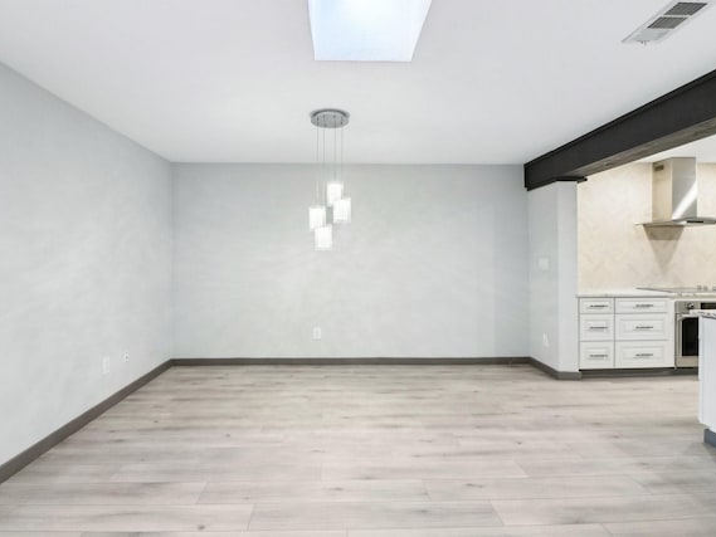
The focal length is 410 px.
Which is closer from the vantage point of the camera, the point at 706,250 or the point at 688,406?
the point at 688,406

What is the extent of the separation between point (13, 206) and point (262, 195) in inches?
107

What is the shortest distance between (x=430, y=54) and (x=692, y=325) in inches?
171

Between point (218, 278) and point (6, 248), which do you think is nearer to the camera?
point (6, 248)

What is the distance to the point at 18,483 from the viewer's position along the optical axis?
235cm

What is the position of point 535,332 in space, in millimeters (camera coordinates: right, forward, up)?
(2134, 4929, -773)

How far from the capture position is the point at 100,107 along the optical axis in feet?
10.0

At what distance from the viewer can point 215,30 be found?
2.01 m

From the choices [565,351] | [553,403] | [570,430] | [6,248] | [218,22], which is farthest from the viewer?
[565,351]

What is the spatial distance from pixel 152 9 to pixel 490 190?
4.12 metres

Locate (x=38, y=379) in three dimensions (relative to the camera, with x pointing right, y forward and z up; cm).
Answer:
(-213, 266, -74)

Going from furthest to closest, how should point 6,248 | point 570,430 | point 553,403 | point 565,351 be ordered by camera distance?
point 565,351
point 553,403
point 570,430
point 6,248

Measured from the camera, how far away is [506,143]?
4.09 metres

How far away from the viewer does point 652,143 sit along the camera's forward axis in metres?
3.08

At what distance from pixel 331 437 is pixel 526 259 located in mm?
3378

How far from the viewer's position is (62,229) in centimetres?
292

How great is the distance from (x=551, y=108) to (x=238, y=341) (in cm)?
404

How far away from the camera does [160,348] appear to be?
4.60 meters

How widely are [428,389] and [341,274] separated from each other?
66.8 inches

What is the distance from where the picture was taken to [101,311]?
3429mm

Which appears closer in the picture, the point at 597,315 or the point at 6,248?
the point at 6,248

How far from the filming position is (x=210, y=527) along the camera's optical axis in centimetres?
198

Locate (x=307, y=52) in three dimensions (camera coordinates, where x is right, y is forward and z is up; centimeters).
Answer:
(-28, 223, 119)
